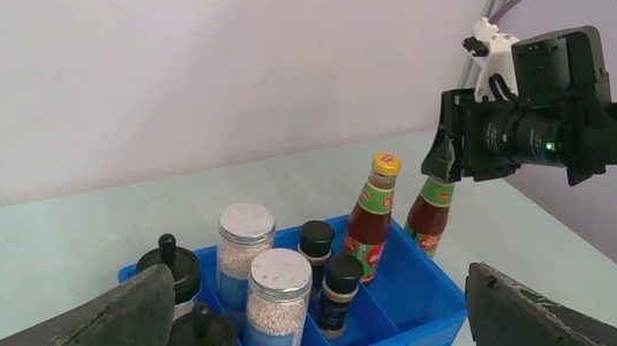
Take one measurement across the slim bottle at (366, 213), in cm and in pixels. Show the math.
Real size ≈ 4.6 cm
Edges: (353, 210), (389, 221)
Size in the image = √((389 − 353)² + (221 − 210)²) = 38 px
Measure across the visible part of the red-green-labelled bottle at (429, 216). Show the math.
Real size ≈ 4.9 cm
Edges: (410, 209), (446, 222)
Size in the image = √((446 − 410)² + (222 − 209)²) = 38 px
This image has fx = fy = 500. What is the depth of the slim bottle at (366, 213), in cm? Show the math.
Distance = focal length × real size / size in the image = 500 × 4.6 / 38 = 60.5 cm
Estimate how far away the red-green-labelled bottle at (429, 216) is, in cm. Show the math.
Distance = focal length × real size / size in the image = 500 × 4.9 / 38 = 64.5 cm
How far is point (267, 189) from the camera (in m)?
0.81
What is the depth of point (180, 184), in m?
0.79
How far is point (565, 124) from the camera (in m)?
0.43
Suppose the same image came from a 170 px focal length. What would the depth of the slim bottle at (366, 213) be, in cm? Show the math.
Distance = focal length × real size / size in the image = 170 × 4.6 / 38 = 20.6 cm
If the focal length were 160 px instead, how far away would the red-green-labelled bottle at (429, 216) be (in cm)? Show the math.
Distance = focal length × real size / size in the image = 160 × 4.9 / 38 = 20.6 cm
